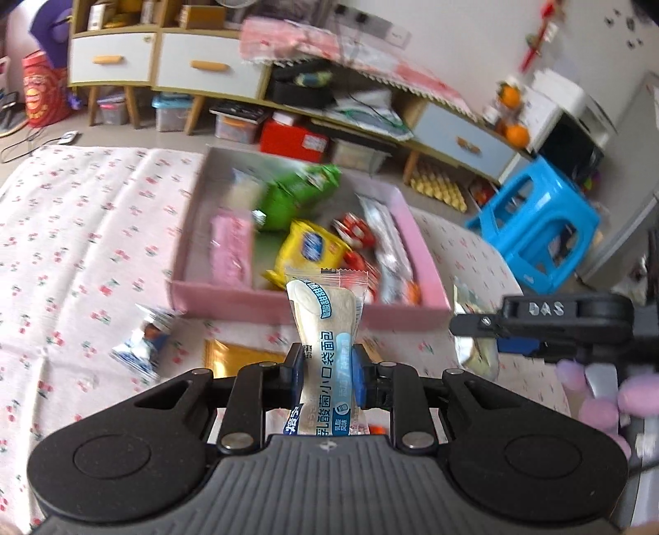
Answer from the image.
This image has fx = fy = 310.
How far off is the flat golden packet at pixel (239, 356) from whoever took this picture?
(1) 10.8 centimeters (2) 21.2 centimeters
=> (2) 21.2 centimeters
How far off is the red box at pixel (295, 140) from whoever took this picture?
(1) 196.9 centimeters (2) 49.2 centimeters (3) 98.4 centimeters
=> (3) 98.4 centimeters
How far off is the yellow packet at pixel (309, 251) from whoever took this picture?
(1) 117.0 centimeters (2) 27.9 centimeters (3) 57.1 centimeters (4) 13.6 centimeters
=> (2) 27.9 centimeters
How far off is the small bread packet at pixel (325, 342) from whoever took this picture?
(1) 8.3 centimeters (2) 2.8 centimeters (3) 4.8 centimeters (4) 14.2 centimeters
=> (4) 14.2 centimeters
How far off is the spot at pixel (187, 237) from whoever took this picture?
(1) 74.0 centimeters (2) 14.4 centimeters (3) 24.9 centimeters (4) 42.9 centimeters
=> (3) 24.9 centimeters
